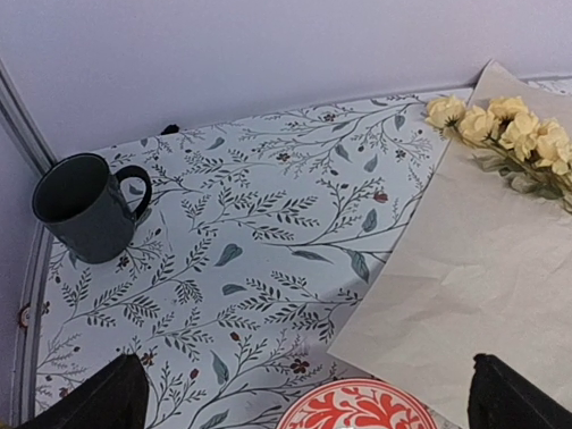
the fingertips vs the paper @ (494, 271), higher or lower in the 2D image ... lower
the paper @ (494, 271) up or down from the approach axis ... down
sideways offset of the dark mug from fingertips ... left: 0.251 m
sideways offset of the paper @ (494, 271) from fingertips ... right: 0.186 m
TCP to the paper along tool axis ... 0.215 m
